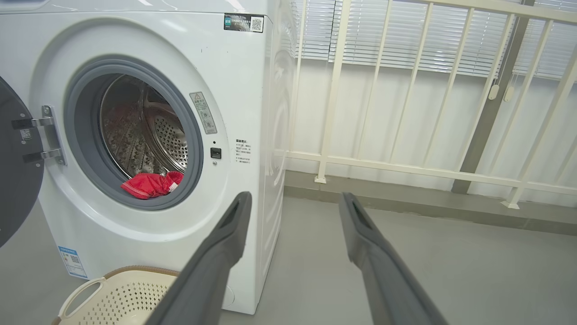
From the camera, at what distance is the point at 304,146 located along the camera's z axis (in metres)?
1.31

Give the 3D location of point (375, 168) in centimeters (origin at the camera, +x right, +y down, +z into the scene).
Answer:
(55.8, 4.2, 137.3)

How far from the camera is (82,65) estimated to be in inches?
16.75

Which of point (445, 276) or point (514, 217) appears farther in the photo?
point (514, 217)

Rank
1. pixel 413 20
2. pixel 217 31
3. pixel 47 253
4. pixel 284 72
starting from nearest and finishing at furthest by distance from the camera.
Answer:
pixel 217 31 < pixel 284 72 < pixel 47 253 < pixel 413 20

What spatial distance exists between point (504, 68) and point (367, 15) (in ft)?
2.38

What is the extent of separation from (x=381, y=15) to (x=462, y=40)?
1.346 ft

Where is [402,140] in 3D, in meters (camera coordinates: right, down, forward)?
(0.674, -0.124, 1.272)

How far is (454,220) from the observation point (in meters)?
1.15

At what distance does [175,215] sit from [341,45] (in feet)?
3.24

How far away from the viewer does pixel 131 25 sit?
14.84 inches

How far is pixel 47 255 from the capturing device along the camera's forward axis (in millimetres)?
728

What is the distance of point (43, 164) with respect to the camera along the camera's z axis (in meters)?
0.47

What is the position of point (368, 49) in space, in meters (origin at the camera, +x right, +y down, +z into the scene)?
(0.418, -0.570, 1.109)

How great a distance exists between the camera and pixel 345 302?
2.146 feet

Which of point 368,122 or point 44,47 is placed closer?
point 44,47

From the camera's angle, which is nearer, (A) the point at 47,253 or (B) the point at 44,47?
(B) the point at 44,47

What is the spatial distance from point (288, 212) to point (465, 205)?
997 millimetres

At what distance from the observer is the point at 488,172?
1191 millimetres

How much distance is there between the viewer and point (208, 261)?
0.204 ft

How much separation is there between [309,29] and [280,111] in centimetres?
78.5

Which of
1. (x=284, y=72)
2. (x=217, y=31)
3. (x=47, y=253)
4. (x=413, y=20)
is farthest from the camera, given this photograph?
(x=413, y=20)

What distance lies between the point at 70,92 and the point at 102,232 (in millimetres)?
338
